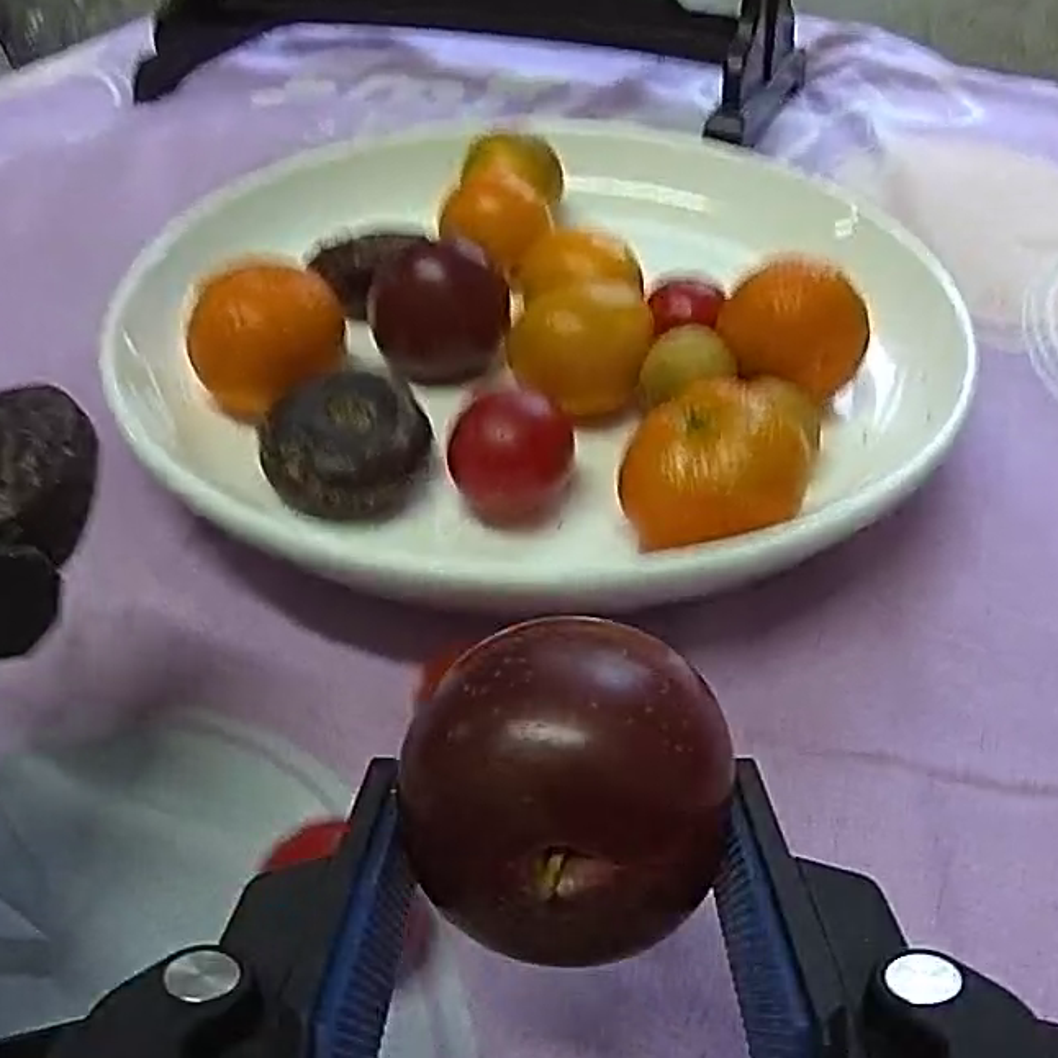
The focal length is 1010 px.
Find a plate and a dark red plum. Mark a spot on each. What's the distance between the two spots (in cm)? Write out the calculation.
Plate: at (906, 336), depth ≈ 29.5 cm
Dark red plum: at (562, 778), depth ≈ 9.7 cm
Offset across the image ≈ 13.5 cm
Depth offset = 29.5 - 9.7 = 19.8 cm
Distance = √(offset across the image² + depth offset²) = √(13.5² + 19.8²) = 24.0 cm
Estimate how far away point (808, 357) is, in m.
0.264
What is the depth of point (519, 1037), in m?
0.164
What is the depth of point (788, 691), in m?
0.222
